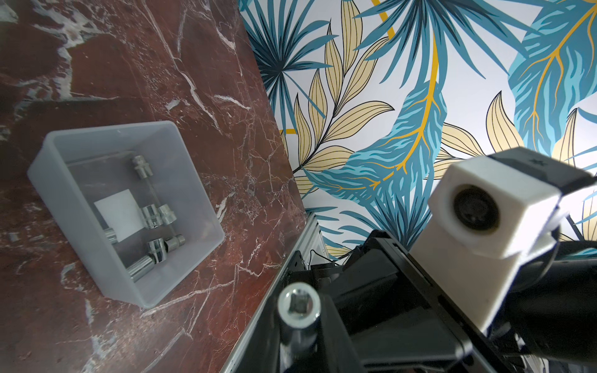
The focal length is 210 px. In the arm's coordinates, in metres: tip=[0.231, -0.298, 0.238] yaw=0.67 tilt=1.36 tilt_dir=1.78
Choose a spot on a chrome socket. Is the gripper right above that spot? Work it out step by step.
Chrome socket: at (298, 305)
Going straight down, the gripper lands at: (60, 321)
Offset right in the picture ≈ -0.012 m (as if seen from straight overhead; perspective puts the point's pixel right of the landing spot)
Offset up in the picture ≈ -0.003 m
Picture right, in the arm's axes = (cos(yaw), sin(yaw)) = (cos(0.67), sin(0.67)) = (0.784, 0.621)
Picture up, in the arm's axes = (-sin(yaw), cos(yaw)) = (-0.621, 0.784)
Move = offset right × picture right + offset up × picture up = -0.012 × (0.784, 0.621) + (-0.003) × (-0.621, 0.784) = (-0.008, -0.010) m
Target = tip + move = (0.231, -0.298) + (-0.008, -0.010) = (0.223, -0.308) m
Length of the move = √((-0.008)² + (-0.010)²) = 0.013 m
Lined up (within 0.02 m)? 0.013 < 0.02, so yes
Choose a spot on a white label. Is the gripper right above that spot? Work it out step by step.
White label: at (118, 208)
Going straight down, the gripper lands at: (60, 321)
Offset right in the picture ≈ -0.002 m
Offset up in the picture ≈ 0.099 m
Picture right, in the arm's axes = (cos(yaw), sin(yaw)) = (cos(0.67), sin(0.67)) = (0.784, 0.621)
Picture up, in the arm's axes = (-sin(yaw), cos(yaw)) = (-0.621, 0.784)
Move = offset right × picture right + offset up × picture up = -0.002 × (0.784, 0.621) + 0.099 × (-0.621, 0.784) = (-0.063, 0.076) m
Target = tip + move = (0.231, -0.298) + (-0.063, 0.076) = (0.168, -0.222) m
Length of the move = √((-0.063)² + 0.076²) = 0.099 m
Lined up (within 0.02 m)? 0.099 ≥ 0.02, so no
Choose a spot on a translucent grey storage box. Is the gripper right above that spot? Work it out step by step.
Translucent grey storage box: at (190, 180)
Going straight down, the gripper lands at: (60, 321)
Offset right in the picture ≈ 0.031 m
Offset up in the picture ≈ 0.136 m
Picture right, in the arm's axes = (cos(yaw), sin(yaw)) = (cos(0.67), sin(0.67)) = (0.784, 0.621)
Picture up, in the arm's axes = (-sin(yaw), cos(yaw)) = (-0.621, 0.784)
Move = offset right × picture right + offset up × picture up = 0.031 × (0.784, 0.621) + 0.136 × (-0.621, 0.784) = (-0.060, 0.126) m
Target = tip + move = (0.231, -0.298) + (-0.060, 0.126) = (0.171, -0.172) m
Length of the move = √((-0.060)² + 0.126²) = 0.140 m
Lined up (within 0.02 m)? 0.140 ≥ 0.02, so no
